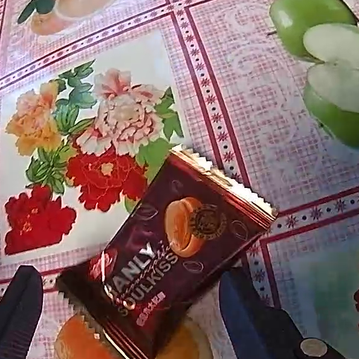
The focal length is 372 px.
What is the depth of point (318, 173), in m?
0.123
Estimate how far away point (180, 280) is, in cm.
12.0
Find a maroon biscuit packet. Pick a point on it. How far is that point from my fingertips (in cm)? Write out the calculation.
Where the fingertips would meet: pixel (132, 278), depth ~ 12.9 cm
Maroon biscuit packet: pixel (172, 255), depth ~ 12.5 cm
Ahead = object depth - fingertip depth = 12.5 - 12.9 = -0.4 cm
Right of the fingertips ~ 1.4 cm
Down from the fingertips ~ -0.9 cm
Straight-line distance = sqrt(ahead**2 + right**2 + down**2) = sqrt((-0.4)**2 + 1.4**2 + (-0.9)**2) = 1.7 cm
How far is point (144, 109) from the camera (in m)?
0.164
